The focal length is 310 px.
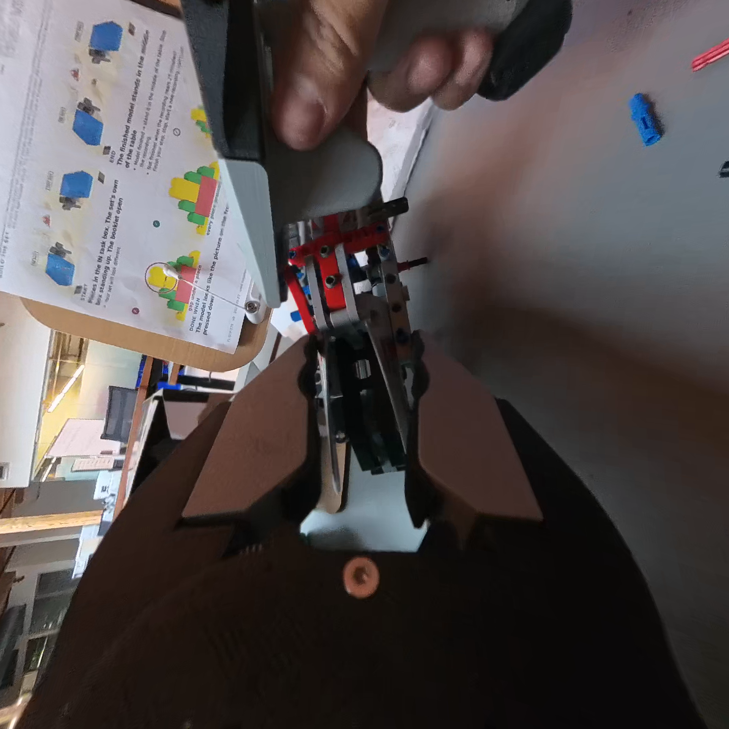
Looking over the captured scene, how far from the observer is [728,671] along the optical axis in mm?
87

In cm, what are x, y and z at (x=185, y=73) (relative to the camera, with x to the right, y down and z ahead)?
(-16.5, -26.8, 28.2)

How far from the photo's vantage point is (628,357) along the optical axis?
0.12 meters

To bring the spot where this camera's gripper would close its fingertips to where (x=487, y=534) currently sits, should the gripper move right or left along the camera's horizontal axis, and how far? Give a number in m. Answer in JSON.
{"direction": "right", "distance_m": 0.024}

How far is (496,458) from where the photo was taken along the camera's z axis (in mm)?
75

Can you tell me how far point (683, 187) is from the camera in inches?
4.45

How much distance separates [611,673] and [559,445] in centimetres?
10.4

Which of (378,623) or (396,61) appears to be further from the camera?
(396,61)

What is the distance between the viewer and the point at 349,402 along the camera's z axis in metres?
0.14

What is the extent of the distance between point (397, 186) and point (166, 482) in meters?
0.26

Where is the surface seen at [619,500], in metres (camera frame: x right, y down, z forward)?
(0.094, 0.050, 0.112)

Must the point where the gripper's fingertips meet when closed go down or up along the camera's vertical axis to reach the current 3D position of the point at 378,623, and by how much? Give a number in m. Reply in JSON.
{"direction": "down", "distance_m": 0.053}

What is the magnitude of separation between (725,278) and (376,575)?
142 mm

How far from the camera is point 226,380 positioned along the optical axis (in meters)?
1.74

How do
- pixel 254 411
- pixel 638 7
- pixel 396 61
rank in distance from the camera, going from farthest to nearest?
pixel 638 7, pixel 396 61, pixel 254 411

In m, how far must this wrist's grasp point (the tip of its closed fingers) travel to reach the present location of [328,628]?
0.12

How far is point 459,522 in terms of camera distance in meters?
0.06

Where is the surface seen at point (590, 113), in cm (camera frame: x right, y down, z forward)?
(10.7, -11.9, 14.5)

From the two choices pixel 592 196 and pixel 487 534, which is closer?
pixel 487 534

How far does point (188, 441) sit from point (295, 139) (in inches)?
3.96

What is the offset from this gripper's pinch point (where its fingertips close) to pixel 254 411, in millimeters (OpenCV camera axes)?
(-32, 28, -64)

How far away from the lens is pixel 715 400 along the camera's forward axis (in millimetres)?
98

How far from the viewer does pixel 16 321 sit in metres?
4.63

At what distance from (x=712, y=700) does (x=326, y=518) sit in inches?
8.86

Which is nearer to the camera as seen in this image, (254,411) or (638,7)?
(254,411)

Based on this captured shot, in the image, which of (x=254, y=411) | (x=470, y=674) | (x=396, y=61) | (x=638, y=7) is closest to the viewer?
(x=470, y=674)

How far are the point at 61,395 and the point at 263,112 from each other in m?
6.94
